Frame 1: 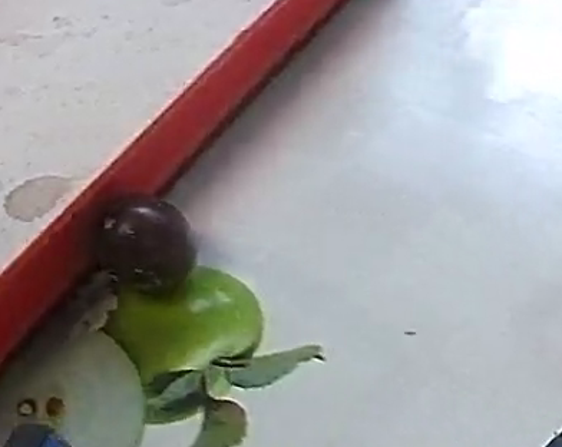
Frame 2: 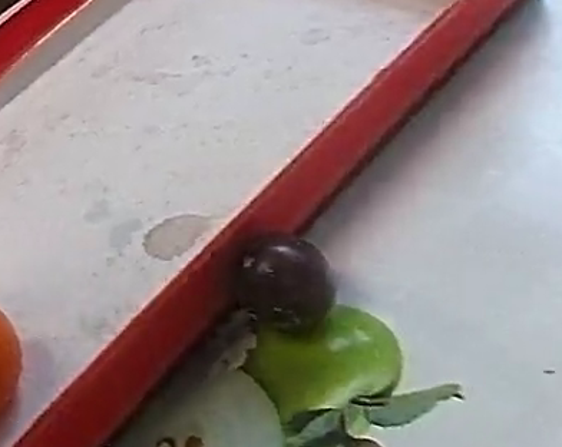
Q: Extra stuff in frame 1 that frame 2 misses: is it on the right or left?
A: right
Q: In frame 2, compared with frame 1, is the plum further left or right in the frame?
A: right
